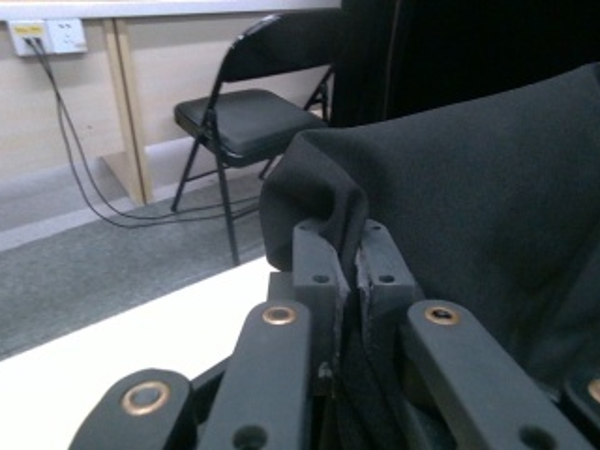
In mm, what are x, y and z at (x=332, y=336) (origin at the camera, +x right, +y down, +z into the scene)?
(6, 22, 80)

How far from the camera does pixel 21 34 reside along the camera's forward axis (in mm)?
1051

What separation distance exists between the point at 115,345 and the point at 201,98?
1276 mm

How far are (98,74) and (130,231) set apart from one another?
530mm

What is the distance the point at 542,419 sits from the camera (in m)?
0.048

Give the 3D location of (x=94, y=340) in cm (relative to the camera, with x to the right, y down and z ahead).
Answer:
(-17.5, 9.8, 34.4)

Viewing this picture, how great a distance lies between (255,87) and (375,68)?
43.6 centimetres

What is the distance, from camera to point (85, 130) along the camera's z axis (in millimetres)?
1299

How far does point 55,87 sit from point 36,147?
0.649 ft

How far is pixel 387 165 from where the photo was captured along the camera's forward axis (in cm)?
13.8

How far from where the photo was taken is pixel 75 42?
3.718 ft

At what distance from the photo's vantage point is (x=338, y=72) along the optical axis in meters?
1.410

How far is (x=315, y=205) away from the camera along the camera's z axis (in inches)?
4.87

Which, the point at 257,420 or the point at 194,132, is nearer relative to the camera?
the point at 257,420

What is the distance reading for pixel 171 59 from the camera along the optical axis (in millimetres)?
1335

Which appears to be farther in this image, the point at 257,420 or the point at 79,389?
the point at 79,389

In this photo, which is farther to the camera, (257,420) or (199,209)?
(199,209)

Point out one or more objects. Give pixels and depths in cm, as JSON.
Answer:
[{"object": "pinched black cloth", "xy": [314, 201], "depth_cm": 12.5}]
